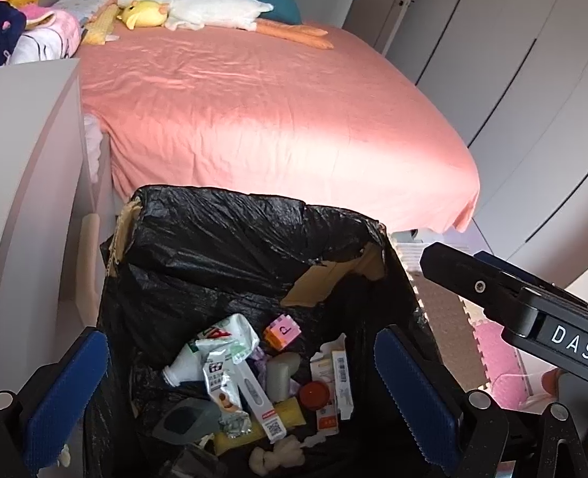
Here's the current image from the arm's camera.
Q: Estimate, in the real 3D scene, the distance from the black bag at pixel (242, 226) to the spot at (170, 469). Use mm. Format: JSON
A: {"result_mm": 297}
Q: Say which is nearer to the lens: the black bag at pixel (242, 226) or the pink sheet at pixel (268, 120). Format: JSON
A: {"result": "black bag"}
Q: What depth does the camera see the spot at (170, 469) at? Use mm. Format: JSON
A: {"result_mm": 280}
